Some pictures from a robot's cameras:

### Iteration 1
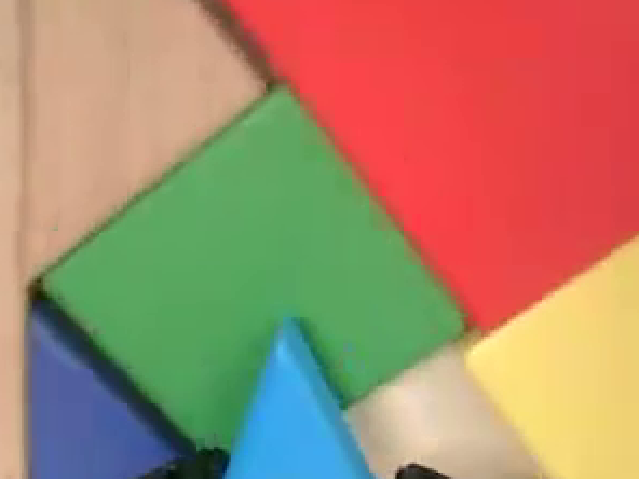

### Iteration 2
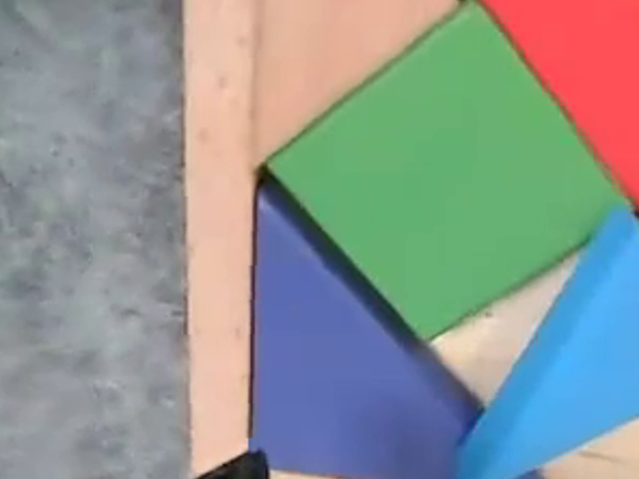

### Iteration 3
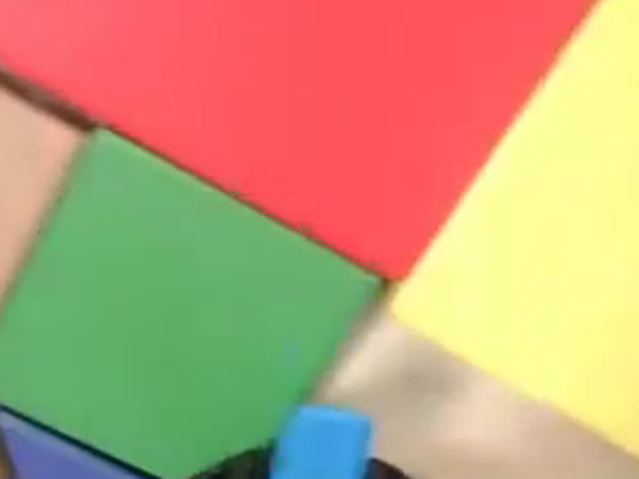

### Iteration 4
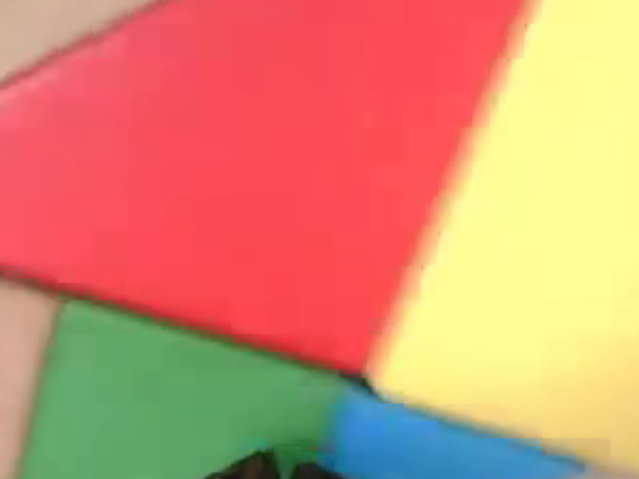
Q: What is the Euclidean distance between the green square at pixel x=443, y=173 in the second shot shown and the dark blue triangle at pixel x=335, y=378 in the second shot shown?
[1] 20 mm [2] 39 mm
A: 2
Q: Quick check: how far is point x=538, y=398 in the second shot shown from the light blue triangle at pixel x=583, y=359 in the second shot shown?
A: 9 mm
